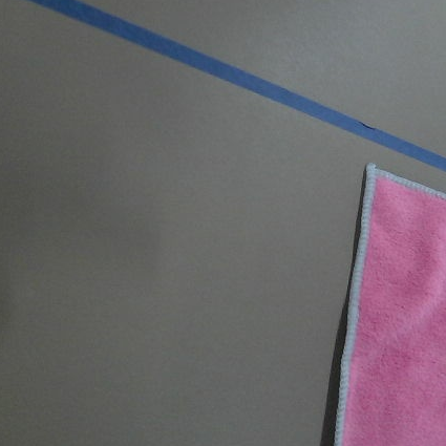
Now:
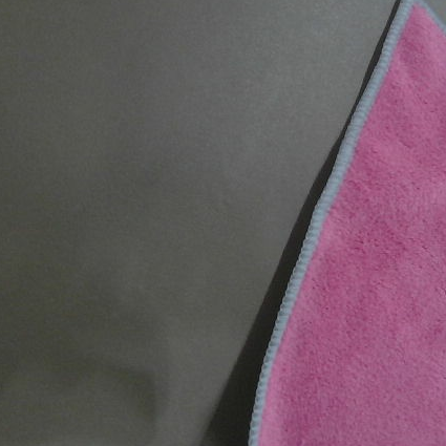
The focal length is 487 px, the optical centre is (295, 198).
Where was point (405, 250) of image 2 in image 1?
[410, 359]
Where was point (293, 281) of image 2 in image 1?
[338, 419]
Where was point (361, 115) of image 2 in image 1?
[357, 279]
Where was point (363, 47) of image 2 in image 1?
[347, 228]
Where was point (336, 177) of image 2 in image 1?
[350, 334]
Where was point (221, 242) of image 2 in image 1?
[288, 409]
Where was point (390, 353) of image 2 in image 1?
[415, 435]
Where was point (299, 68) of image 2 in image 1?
[308, 267]
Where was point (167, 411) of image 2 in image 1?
out of view
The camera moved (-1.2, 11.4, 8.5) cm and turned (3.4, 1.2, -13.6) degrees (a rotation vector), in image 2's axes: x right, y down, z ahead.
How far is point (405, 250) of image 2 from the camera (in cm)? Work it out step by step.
Match in image 1: (410, 359)
Lens distortion: small
With the camera's turn undone = (410, 359) rotated by (-3.4, -1.2, 13.6) degrees = (357, 413)
Parallax in y = 413 - 250 = 163 px
Pixels from centre = 413 - 198 = 215 px
Depth = (focal length * move down - pixels from centre * move ahead) / parallax = (487 * 11.4 - 215 * 8.5) / 163 = (5551.8 - 1827.5) / 163 = 3724.3 / 163 = 22.8 cm
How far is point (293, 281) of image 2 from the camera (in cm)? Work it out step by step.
Match in image 1: (338, 419)
Lens distortion: small
With the camera's turn undone = (338, 419) rotated by (-3.4, -1.2, 13.6) degrees = (271, 457)
Parallax in y = 457 - 281 = 176 px
Pixels from centre = 457 - 198 = 259 px
Depth = (focal length * move down - pixels from centre * move ahead) / parallax = (487 * 11.4 - 259 * 8.5) / 176 = (5551.8 - 2201.5) / 176 = 3350.3 / 176 = 19.0 cm
